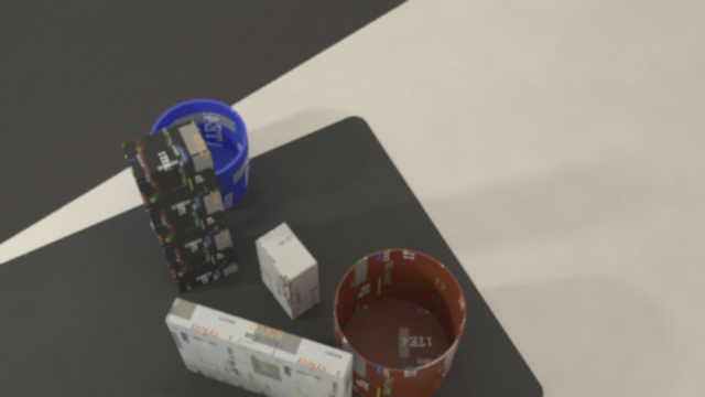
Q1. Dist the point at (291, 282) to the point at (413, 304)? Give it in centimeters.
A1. 10.1 cm

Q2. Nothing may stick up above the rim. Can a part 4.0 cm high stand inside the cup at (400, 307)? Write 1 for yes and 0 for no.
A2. 1

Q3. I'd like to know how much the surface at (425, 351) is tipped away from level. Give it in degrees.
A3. 0 degrees

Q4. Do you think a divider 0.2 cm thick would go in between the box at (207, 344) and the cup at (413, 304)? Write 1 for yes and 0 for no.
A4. 1

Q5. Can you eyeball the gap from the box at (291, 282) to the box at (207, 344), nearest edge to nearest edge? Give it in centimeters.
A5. 4.2 cm

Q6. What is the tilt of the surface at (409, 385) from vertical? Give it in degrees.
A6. 1 degree

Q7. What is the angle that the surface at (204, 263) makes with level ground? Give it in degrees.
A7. 90 degrees

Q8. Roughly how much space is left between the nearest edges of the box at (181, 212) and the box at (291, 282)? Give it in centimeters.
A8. 2.0 cm

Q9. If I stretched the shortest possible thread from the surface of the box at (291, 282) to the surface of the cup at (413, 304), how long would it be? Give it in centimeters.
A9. 2.4 cm

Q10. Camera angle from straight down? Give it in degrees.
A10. 31 degrees

